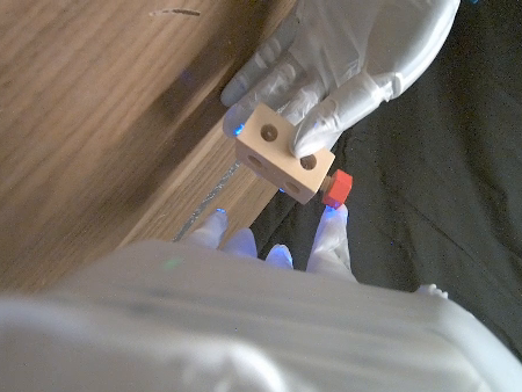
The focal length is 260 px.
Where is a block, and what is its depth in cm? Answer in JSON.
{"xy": [284, 151], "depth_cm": 16.9}
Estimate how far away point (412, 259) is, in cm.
60.2
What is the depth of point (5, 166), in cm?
13.8
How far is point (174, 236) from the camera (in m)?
0.336
